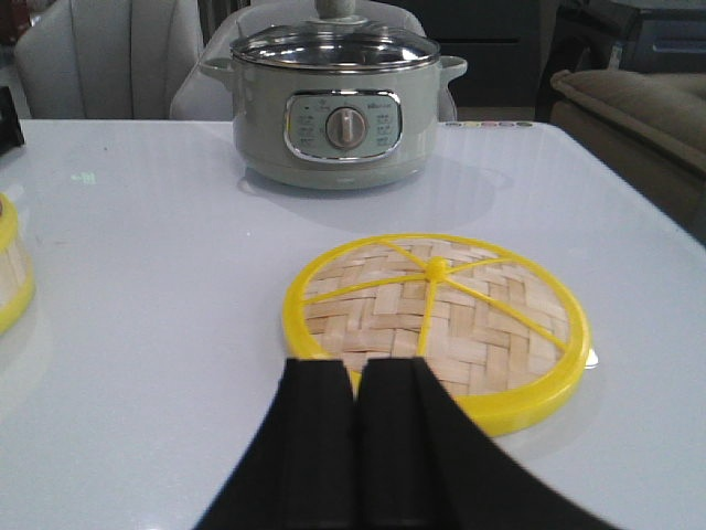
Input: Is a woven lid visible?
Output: yep
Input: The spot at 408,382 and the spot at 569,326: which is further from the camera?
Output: the spot at 569,326
